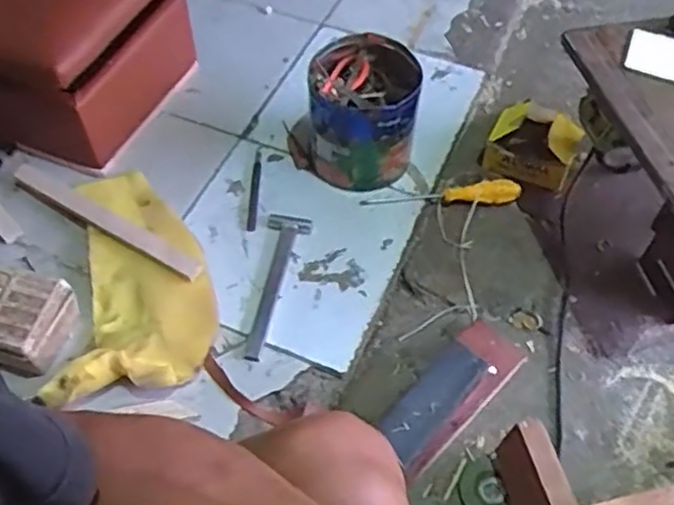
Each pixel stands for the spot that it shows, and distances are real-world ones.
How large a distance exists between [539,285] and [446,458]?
0.272 meters

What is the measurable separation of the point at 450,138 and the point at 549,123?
5.64 inches

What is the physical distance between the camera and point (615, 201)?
38.44 inches

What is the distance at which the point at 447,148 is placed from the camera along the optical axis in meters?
1.042

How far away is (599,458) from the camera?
779 mm

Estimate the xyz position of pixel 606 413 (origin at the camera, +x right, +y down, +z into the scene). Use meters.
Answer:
(0.308, 0.184, 0.809)

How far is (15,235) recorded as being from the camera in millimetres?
905

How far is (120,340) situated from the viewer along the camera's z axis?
2.652 feet

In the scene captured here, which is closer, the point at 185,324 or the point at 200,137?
the point at 185,324

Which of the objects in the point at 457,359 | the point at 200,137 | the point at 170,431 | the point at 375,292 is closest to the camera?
the point at 170,431

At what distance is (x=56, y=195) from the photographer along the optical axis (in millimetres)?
927

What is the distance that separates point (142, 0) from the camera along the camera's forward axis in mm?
934

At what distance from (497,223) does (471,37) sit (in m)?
0.420

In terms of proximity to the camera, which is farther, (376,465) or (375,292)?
(375,292)

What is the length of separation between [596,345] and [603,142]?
24.3cm

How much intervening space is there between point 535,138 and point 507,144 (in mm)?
40

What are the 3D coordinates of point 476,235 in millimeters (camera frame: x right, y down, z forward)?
(191, -24, 962)

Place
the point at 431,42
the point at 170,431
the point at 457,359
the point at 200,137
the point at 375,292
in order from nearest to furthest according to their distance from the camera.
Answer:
1. the point at 170,431
2. the point at 457,359
3. the point at 375,292
4. the point at 200,137
5. the point at 431,42

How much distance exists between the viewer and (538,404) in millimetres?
813

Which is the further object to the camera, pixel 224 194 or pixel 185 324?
pixel 224 194

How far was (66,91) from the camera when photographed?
0.854m

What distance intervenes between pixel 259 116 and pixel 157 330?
38.3cm

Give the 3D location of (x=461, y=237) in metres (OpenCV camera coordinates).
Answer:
(0.169, -0.020, 0.958)
